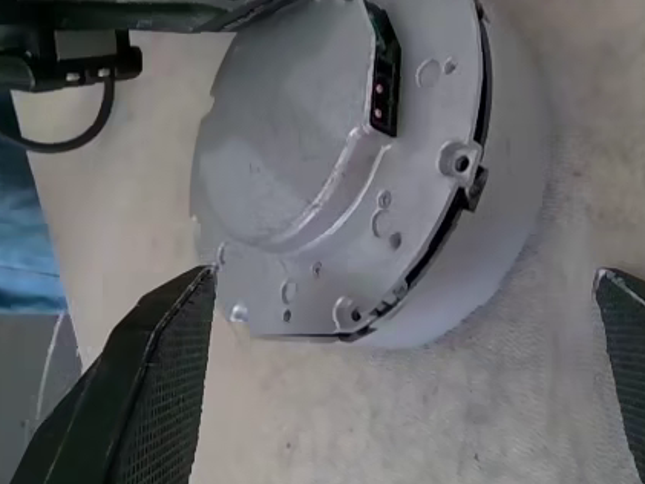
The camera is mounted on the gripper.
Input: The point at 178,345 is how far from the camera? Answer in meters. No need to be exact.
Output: 0.08 meters
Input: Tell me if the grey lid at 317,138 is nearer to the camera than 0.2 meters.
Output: yes
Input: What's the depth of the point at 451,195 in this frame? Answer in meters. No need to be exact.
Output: 0.09 meters
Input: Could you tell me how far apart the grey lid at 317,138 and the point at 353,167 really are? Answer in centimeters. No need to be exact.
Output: 1 centimeter
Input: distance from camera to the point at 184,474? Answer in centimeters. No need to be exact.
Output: 8 centimeters
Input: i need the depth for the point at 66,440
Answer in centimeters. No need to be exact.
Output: 7 centimeters
